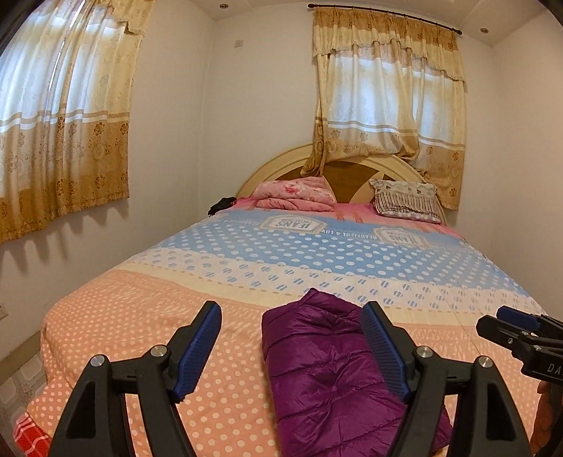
Question: Depth to the purple puffer jacket at [341, 382], please.
Answer: 0.26 m

Question: Please tell me the depth of the bed at [137, 322] as seen from the camera.
Answer: 0.42 m

Question: Work out how far the headboard at [284, 160] is from the camera's viewpoint.
Answer: 2.05 m

